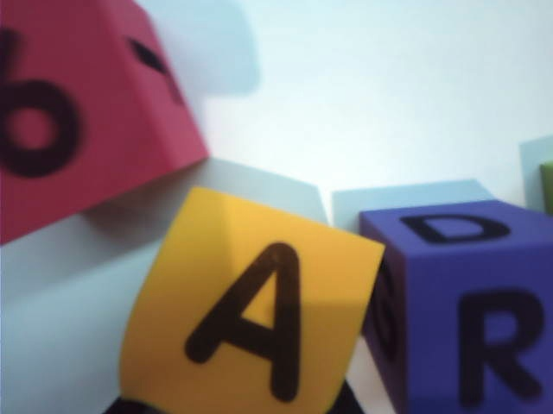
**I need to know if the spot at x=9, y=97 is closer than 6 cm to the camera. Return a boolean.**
false

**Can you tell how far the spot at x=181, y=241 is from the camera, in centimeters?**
8.5 cm

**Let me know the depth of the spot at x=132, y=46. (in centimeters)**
9.1 cm

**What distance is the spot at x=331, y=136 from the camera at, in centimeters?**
13.6 cm

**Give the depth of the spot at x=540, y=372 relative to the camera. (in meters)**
0.098 m

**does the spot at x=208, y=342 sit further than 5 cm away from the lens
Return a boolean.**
true

